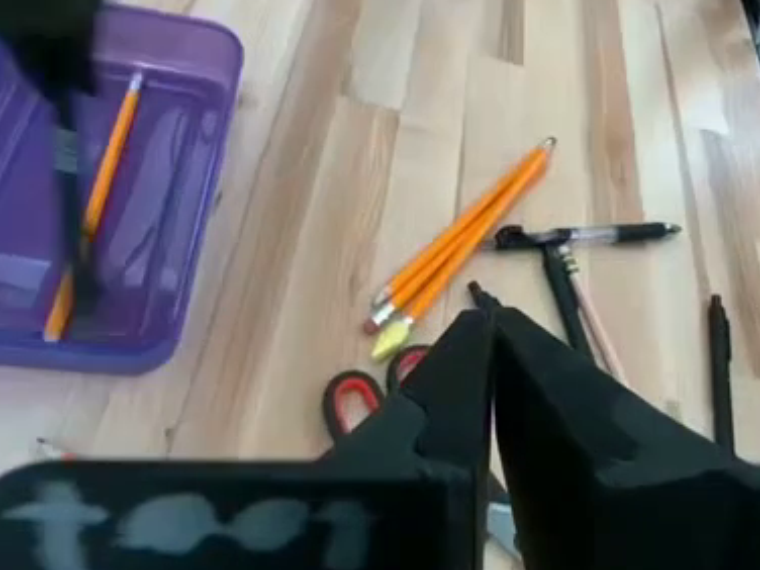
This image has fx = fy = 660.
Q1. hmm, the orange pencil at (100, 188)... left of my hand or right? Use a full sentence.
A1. To bring the tool in line with the orange pencil at (100, 188), nudge it left.

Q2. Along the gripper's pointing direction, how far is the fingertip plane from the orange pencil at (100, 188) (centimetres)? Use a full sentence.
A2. The along-axis distance from the fingertips to the orange pencil at (100, 188) works out to 23.8 centimetres.

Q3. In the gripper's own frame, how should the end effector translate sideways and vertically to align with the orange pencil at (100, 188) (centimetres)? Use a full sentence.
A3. To center the orange pencil at (100, 188) on the tool axis, the gripper moves 19.2 centimetres left and 4.6 centimetres down.

